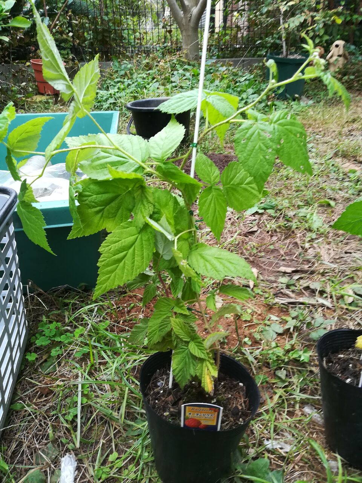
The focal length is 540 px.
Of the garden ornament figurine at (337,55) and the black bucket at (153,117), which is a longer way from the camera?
the garden ornament figurine
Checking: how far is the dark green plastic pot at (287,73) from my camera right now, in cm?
348.9 centimeters
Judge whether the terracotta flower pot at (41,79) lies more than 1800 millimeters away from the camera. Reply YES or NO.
YES
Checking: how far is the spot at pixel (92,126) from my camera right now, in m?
2.307 meters
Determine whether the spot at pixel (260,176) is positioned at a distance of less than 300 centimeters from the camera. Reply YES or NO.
YES
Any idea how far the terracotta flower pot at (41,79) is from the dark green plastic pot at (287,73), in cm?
159.2 centimeters
